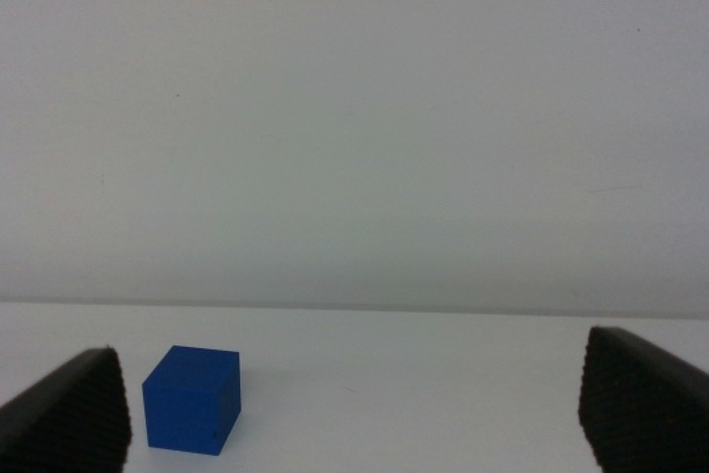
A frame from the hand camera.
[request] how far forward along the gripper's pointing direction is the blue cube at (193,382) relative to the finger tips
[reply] about 24.6 centimetres
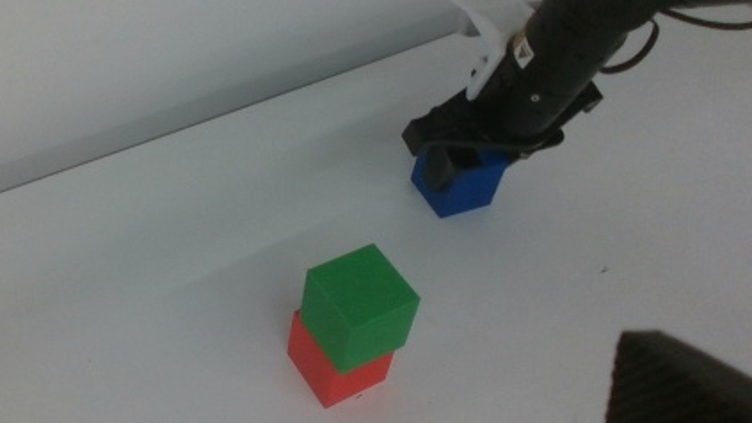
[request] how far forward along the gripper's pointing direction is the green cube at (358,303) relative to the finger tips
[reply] about 31.7 centimetres
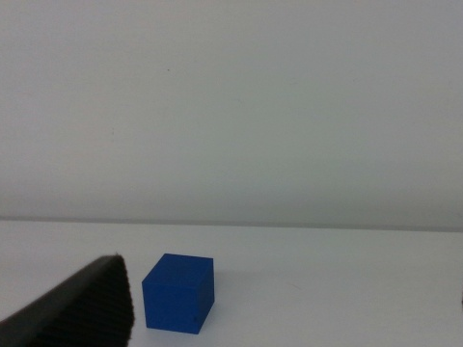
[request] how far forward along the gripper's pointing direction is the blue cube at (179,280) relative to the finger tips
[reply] about 24.6 centimetres
